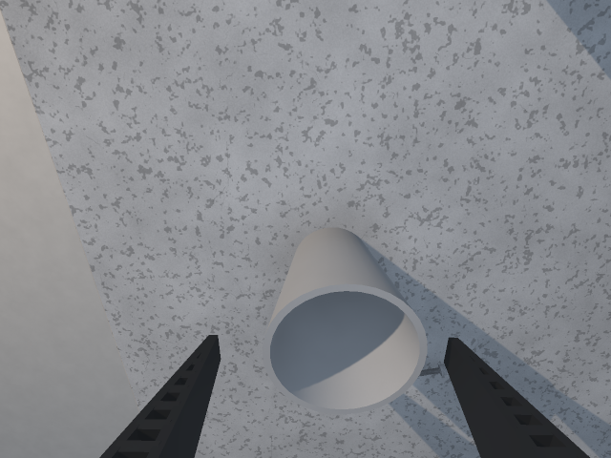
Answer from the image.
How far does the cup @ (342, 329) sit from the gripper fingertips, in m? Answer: 0.036 metres
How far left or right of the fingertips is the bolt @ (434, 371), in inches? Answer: right 3.0 inches
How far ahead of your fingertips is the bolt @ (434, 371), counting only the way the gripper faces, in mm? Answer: 62 millimetres
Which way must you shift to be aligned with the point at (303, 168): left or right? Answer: left
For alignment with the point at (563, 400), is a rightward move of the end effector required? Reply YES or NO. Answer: YES
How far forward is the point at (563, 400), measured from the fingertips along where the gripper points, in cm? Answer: 6.8 centimetres
